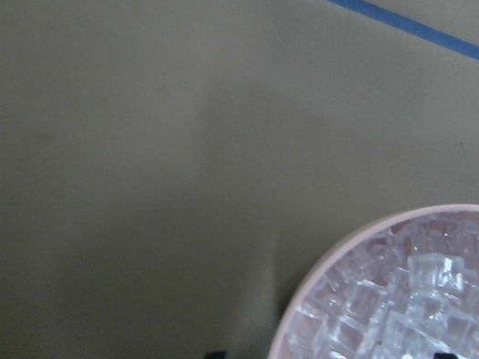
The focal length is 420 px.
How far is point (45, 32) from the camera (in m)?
0.302
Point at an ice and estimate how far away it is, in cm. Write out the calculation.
Location: (432, 271)
Edges: (410, 271), (462, 273)
Apparent size = √((462 − 410)² + (273 − 271)²) = 52 px
True size ≈ 2.9 cm
Depth = focal length × true size / apparent size = 420 × 2.9 / 52 = 23.4 cm
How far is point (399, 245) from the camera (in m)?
0.270
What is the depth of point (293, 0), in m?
0.314
